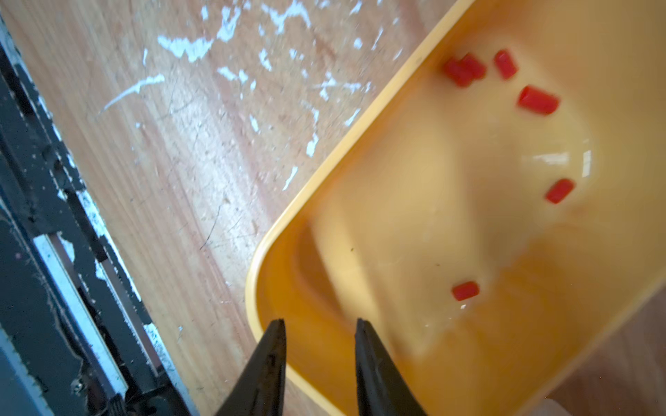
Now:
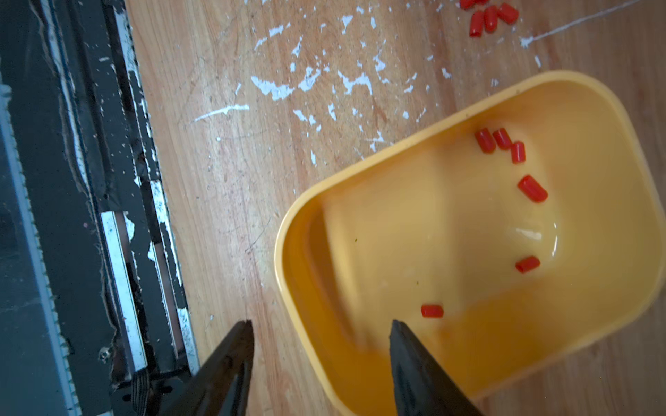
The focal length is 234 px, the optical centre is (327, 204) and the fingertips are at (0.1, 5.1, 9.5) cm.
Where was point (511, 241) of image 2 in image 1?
[532, 172]
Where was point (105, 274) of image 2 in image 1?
[55, 304]
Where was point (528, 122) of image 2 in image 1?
[507, 21]
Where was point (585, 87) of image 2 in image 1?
out of view
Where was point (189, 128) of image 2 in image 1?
[101, 119]
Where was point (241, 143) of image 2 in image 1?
[165, 124]
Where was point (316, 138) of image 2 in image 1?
[253, 98]
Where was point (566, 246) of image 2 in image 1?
[601, 153]
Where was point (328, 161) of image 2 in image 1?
[273, 124]
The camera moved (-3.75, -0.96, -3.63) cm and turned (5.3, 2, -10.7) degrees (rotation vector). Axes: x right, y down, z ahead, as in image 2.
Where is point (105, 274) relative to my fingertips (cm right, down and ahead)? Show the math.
In image 1: (55, 304)
Lens distortion: small
With the camera's turn undone = (55, 304) rotated by (-5.3, -2, 10.7) degrees = (7, 277)
Parallax in x = 7 - 105 = -98 px
Pixels from centre = 7 - 327 = -320 px
Depth = (focal length × move right - pixels from centre × move ahead) / parallax = (234 × (-3.75) - (-320) × (-3.63)) / (-98) = (-877.5 - 1161.6) / (-98) = -2039.1 / (-98) = 20.8 cm
Right of the camera ≈ -19.7 cm
Down from the camera ≈ 5.8 cm
From the fingertips = (right, down, depth) - fingertips = (-19.7, 5.8, 20.8) - (0.1, 5.1, 9.5) = (-19.8, 0.7, 11.3) cm
Would the fingertips close on that exact spot? no
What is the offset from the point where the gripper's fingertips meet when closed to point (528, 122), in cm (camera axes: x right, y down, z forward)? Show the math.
In image 1: (507, 21)
Lens distortion: small, but non-square pixels can throw off triangulation
Depth ≈ 20.3 cm
Right of the camera ≈ 17.6 cm
Down from the camera ≈ -6.7 cm
From the fingertips = (right, down, depth) - fingertips = (17.6, -6.7, 20.3) - (0.1, 5.1, 9.5) = (17.5, -11.8, 10.8) cm
Would the fingertips close on that exact spot? no
